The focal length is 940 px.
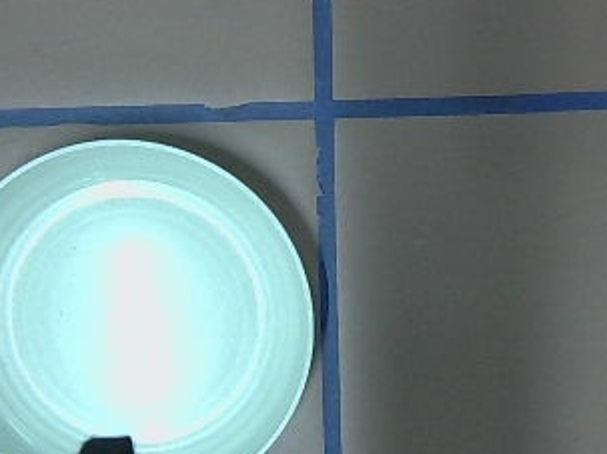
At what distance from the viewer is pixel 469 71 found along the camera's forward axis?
49.1 centimetres

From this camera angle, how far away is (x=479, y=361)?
0.513 meters

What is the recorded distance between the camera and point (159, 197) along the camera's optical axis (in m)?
0.497

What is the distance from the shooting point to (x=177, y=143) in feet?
1.643

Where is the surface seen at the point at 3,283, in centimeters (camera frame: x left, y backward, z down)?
(15.9, -50.6, 3.0)

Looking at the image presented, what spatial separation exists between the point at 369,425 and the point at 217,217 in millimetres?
144

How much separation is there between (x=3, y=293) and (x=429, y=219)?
231 mm

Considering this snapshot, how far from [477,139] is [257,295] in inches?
5.67

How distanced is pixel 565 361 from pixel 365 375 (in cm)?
11.1

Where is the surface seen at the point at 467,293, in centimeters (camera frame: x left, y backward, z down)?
(-9.0, -50.8, 3.6)

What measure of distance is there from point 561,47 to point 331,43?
0.121m

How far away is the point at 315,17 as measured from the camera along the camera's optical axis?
1.606 ft

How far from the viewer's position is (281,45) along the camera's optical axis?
1.615ft

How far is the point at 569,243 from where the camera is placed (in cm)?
50.2

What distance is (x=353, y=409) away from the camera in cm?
51.9

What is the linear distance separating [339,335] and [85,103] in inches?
7.23

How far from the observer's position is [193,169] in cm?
48.9

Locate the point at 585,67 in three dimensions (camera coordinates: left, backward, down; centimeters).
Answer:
(-14.9, -48.9, -8.5)
